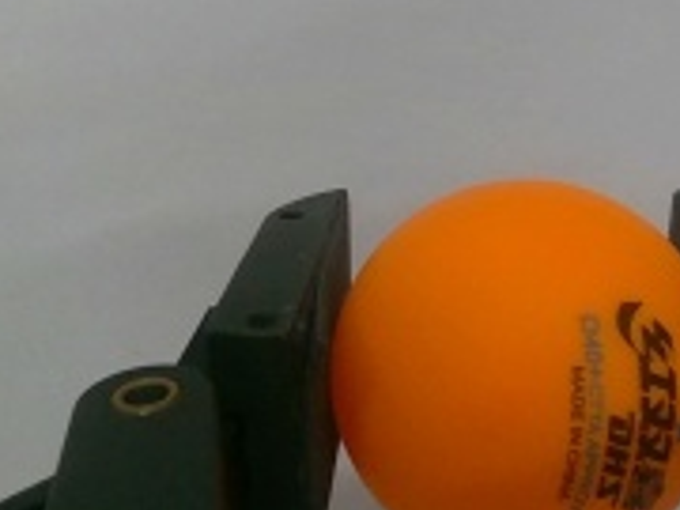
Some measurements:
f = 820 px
* **pixel column 304, row 391 depth estimate:** 3.2 inches
* **pixel column 262, row 156 / pixel column 273, row 243 distance:** 2.9 inches
* **farthest of pixel column 262, row 156 and pixel column 349, row 353:** Pixel column 262, row 156
* **d(pixel column 13, row 266, pixel column 304, row 391):** 3.8 inches
